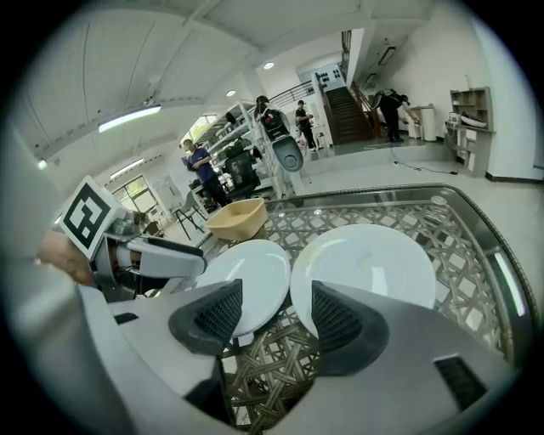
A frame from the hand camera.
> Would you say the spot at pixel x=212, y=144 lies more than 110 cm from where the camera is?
Yes.
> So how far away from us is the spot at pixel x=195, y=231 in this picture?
Approx. 247.0 cm.
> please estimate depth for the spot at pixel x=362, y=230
Approx. 15.8 cm.
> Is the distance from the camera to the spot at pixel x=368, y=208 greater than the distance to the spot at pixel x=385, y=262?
Yes.
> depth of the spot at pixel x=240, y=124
Approx. 214.2 cm.
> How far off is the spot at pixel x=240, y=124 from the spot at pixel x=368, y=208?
Approx. 278.8 cm.
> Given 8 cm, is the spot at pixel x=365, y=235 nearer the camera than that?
No.
